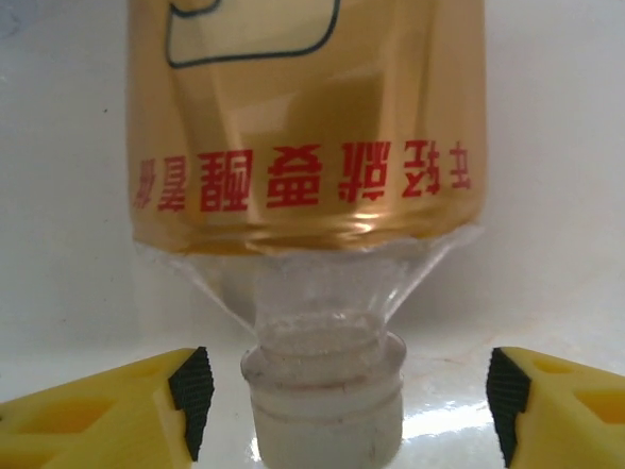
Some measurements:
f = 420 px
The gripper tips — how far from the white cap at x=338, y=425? 2.3 cm
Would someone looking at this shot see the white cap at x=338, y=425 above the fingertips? no
